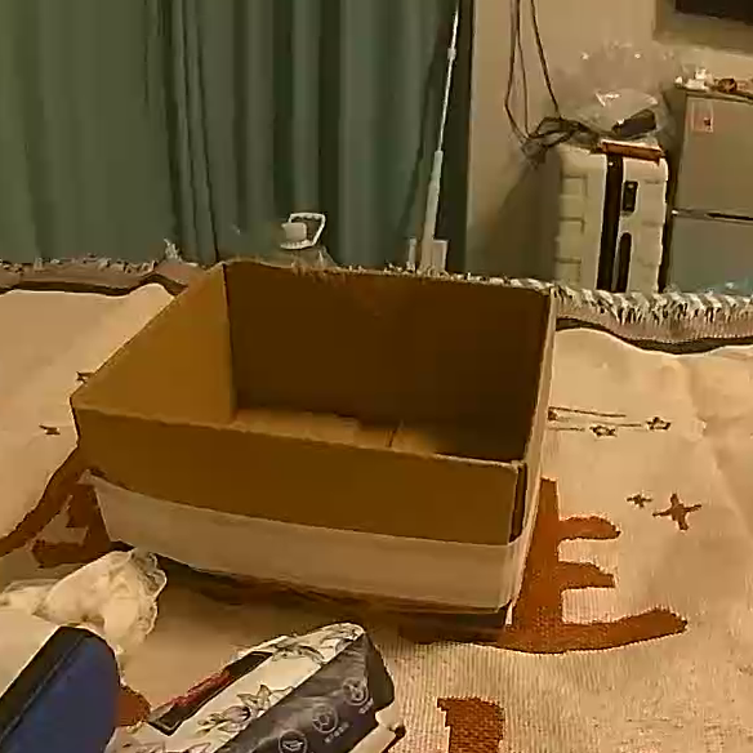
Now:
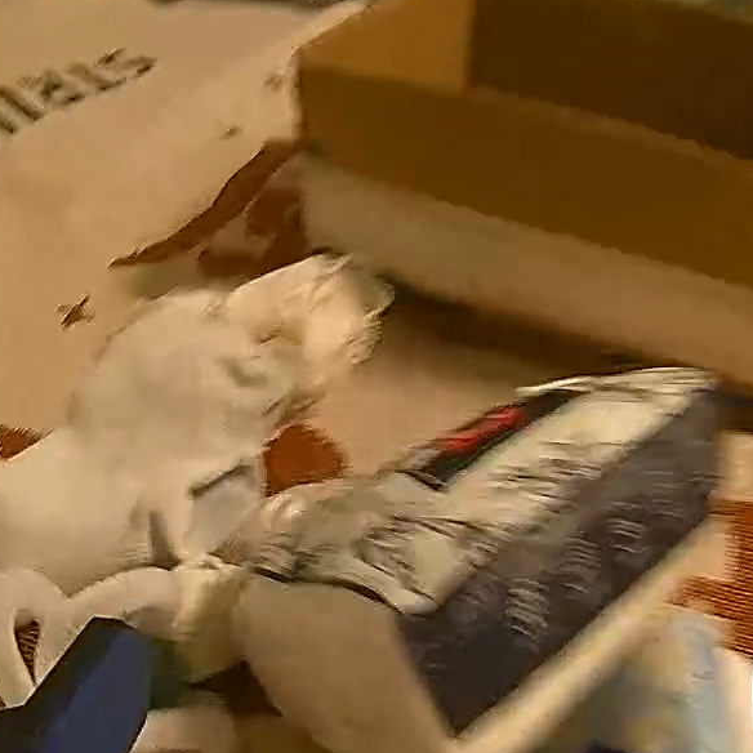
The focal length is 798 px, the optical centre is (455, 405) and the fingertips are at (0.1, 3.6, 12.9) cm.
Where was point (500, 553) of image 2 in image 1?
out of view
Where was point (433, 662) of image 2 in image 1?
out of view
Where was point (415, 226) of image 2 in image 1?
[175, 524]
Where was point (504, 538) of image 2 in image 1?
out of view
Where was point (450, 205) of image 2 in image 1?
[195, 507]
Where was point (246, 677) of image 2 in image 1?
out of view
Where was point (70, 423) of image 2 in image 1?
out of view
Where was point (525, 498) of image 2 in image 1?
[219, 734]
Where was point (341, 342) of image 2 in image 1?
[132, 620]
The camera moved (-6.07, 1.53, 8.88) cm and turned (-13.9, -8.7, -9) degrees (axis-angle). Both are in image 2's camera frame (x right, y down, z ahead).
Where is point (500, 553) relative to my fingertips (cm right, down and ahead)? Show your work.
In image 1: out of view, so can't triangulate
Depth by eye ≈ 14.7 cm
Right of the camera = (x - centre x) × depth / focal length = (500 - 455) × 14.7 / 798 = 0.8 cm
Down from the camera = (y - centre y) × depth / focal length = (553 - 405) × 14.7 / 798 = 2.7 cm
From the fingertips = (right, down, depth) - fingertips = (0.8, 2.7, 14.7) - (0.1, 3.6, 12.9) = (0.7, -0.9, 1.8) cm
Is that point where the fingertips would close? no
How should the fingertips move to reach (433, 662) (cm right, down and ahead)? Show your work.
In image 1: out of view, so can't triangulate
Depth by eye ≈ 13.5 cm
Right of the camera ≈ -0.4 cm
Down from the camera ≈ 4.5 cm
From the fingertips = (right, down, depth) - fingertips = (-0.4, 4.5, 13.5) - (0.1, 3.6, 12.9) = (-0.5, 0.9, 0.6) cm
Is that point where the fingertips would close? yes
